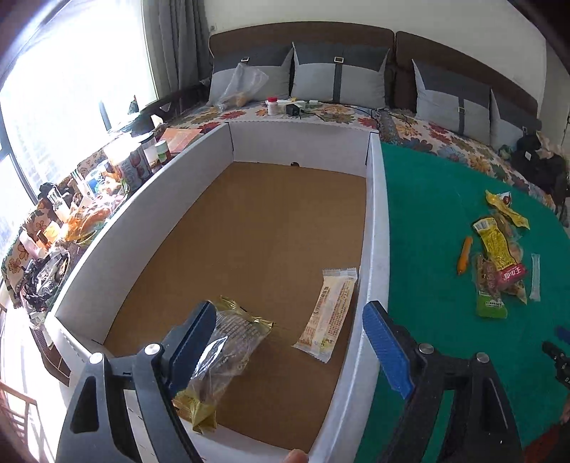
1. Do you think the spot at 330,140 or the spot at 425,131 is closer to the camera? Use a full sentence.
Out of the spot at 330,140 and the spot at 425,131, closest to the camera is the spot at 330,140.
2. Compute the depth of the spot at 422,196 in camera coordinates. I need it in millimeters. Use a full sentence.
The camera is separated from the spot at 422,196 by 365 millimeters.
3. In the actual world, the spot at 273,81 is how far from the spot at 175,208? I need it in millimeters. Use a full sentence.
The 3D distance between the spot at 273,81 and the spot at 175,208 comes to 1161 millimeters.
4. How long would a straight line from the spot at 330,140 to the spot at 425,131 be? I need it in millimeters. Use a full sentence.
The spot at 425,131 lies at a distance from the spot at 330,140 of about 838 millimeters.
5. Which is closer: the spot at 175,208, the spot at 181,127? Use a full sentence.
Of the two, the spot at 175,208 and the spot at 181,127, the one nearest the camera is the spot at 175,208.
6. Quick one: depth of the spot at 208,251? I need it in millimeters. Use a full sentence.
Along the camera's viewing axis, the spot at 208,251 is 284 millimeters out.
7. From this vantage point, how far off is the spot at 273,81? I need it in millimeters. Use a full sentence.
The distance between the camera and the spot at 273,81 comes out to 1029 millimeters.
